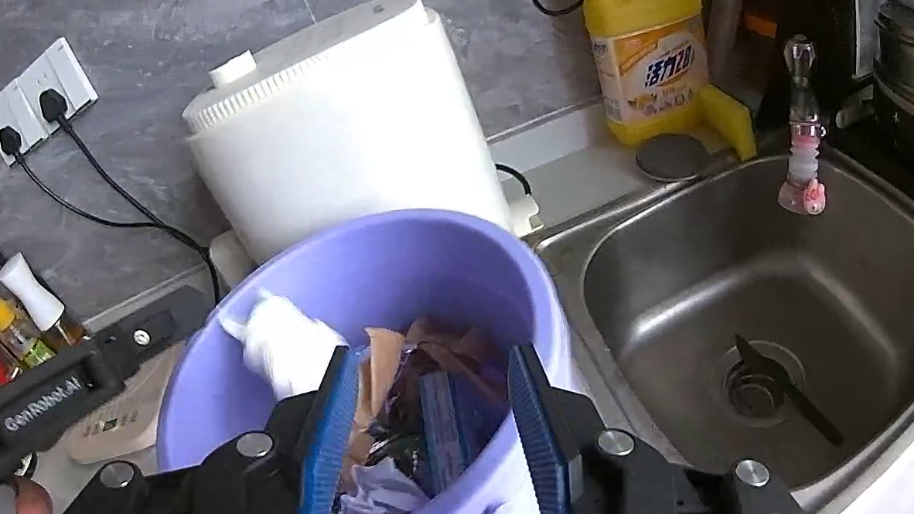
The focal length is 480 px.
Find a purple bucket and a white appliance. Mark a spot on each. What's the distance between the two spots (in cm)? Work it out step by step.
Purple bucket: pixel (388, 269), depth ~ 27.8 cm
White appliance: pixel (349, 119), depth ~ 27.2 cm
Difference in the image plane ~ 9.1 cm
Depth difference = 27.8 - 27.2 = 0.6 cm
Distance = sqrt(difference in the image plane**2 + depth difference**2) = sqrt(9.1**2 + 0.6**2) = 9.1 cm
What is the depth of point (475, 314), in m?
0.268
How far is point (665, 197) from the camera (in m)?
0.443
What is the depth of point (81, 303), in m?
0.553
